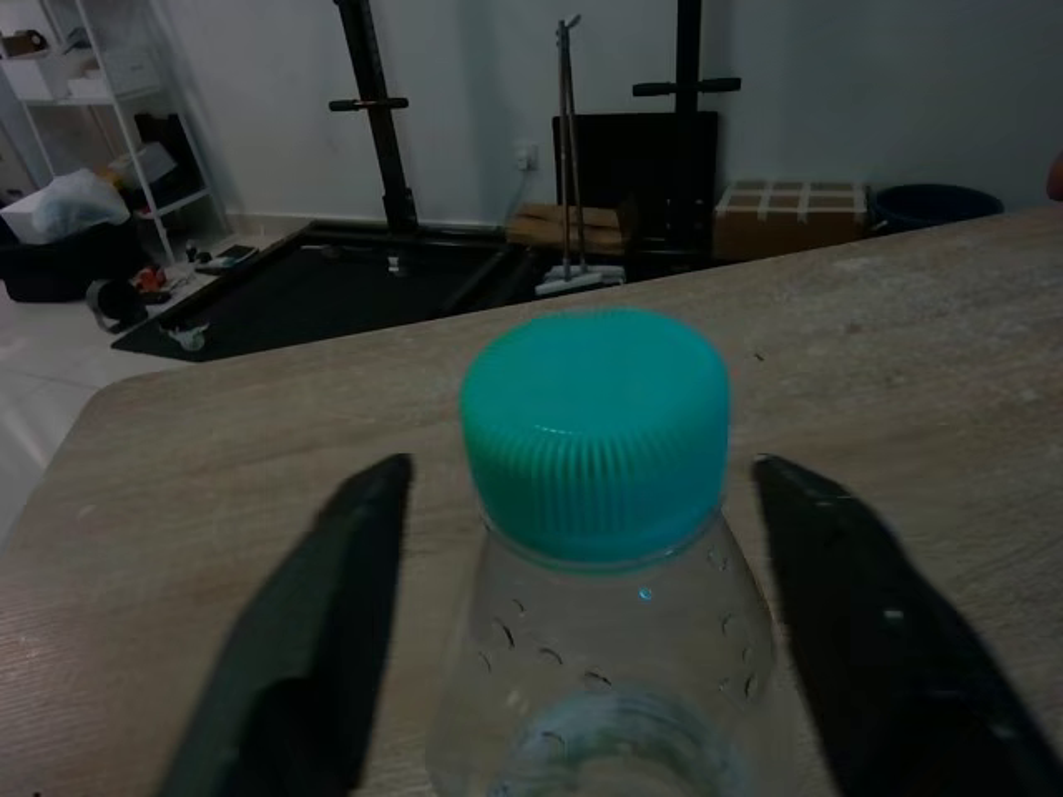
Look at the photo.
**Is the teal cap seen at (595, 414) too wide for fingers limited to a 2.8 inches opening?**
nope

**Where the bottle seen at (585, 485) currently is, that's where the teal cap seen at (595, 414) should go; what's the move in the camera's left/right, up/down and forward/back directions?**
left by 0.0 inches, then down by 0.3 inches, then back by 0.1 inches

